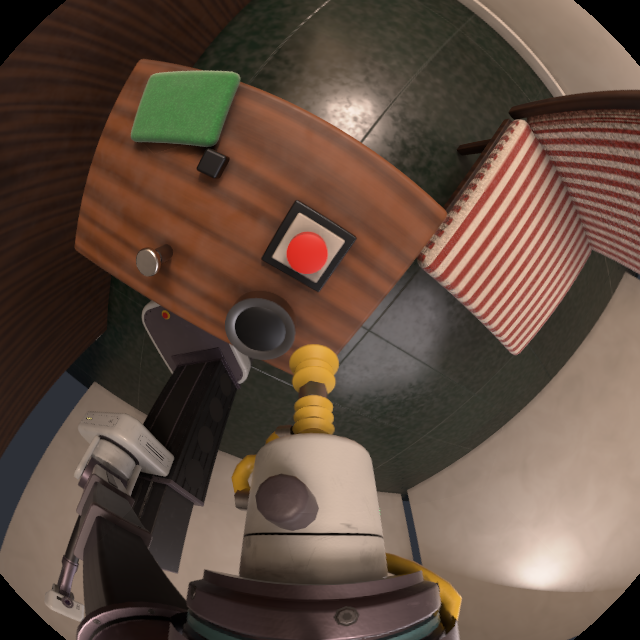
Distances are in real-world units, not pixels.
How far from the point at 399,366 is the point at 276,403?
2.888ft

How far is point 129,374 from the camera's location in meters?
1.553

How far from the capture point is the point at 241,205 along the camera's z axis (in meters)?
0.311

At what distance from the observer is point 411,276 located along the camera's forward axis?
120.2 centimetres

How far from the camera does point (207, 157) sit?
254 mm

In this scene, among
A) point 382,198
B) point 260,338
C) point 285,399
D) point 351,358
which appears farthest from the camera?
point 285,399

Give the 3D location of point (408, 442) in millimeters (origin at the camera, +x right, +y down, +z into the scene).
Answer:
(815, 1128, 1974)

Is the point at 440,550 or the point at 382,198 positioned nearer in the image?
the point at 382,198

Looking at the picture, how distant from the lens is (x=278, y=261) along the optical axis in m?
0.339

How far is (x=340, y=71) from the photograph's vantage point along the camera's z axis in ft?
2.281

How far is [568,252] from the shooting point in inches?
24.27

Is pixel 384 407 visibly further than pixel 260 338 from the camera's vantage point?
Yes

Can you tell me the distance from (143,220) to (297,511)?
0.440 m

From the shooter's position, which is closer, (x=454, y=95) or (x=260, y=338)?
(x=260, y=338)

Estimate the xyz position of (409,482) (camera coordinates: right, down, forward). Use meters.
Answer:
(1.136, 2.062, 2.507)

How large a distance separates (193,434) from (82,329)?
1.080 metres

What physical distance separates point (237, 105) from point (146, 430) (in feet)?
2.684

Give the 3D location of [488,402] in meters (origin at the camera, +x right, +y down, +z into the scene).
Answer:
(1.514, 0.741, 1.764)

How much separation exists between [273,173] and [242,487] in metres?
0.342

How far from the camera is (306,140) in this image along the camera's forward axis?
0.268 m

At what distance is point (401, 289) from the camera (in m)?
1.239

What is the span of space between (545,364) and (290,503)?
264.8 cm

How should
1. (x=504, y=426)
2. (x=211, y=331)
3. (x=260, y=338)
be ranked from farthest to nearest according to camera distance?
(x=504, y=426) → (x=211, y=331) → (x=260, y=338)
